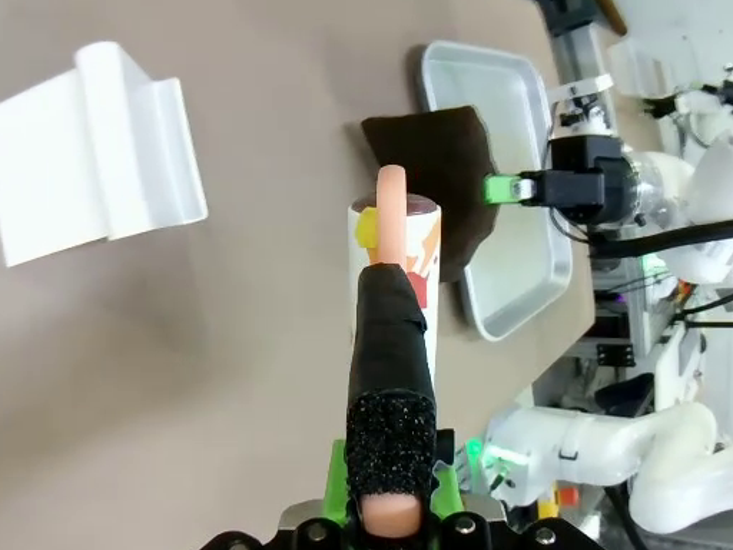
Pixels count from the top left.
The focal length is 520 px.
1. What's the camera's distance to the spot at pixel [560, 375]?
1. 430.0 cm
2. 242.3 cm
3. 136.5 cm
2. 242.3 cm
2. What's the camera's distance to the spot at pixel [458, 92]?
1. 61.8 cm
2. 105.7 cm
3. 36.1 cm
1. 61.8 cm
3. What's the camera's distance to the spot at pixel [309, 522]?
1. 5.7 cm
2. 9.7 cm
2. 9.7 cm
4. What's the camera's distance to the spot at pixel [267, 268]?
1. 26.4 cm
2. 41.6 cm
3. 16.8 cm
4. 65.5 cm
2. 41.6 cm
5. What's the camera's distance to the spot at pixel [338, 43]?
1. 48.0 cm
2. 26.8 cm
1. 48.0 cm
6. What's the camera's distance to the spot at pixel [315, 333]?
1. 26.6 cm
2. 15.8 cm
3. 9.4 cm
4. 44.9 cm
4. 44.9 cm
